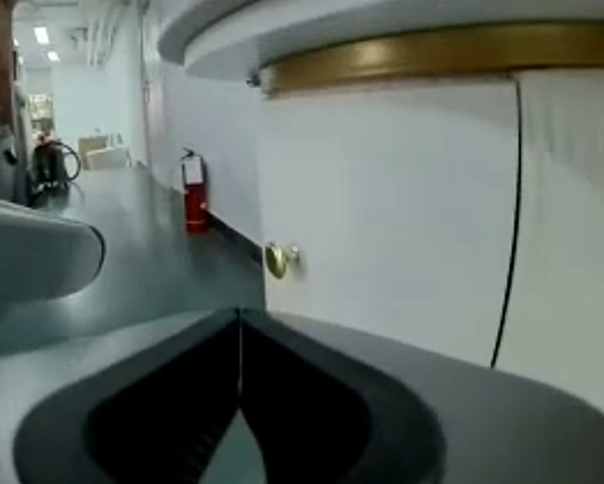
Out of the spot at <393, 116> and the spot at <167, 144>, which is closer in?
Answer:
spot at <393, 116>
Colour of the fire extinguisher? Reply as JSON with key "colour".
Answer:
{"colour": "red"}
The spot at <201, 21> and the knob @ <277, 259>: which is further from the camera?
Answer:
knob @ <277, 259>
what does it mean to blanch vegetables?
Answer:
Boil briefly, then chill in ice water.
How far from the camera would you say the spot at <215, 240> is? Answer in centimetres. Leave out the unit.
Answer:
184.5
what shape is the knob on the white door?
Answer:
It's round.
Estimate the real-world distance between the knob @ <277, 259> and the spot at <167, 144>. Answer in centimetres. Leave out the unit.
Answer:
279.3
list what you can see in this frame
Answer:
A white cabinet with a knob, a fire extinguisher by the wall, some boxes further back, ceiling lights and the dark gripper jaws.
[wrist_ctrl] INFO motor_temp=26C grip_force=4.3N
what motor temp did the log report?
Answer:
26 C
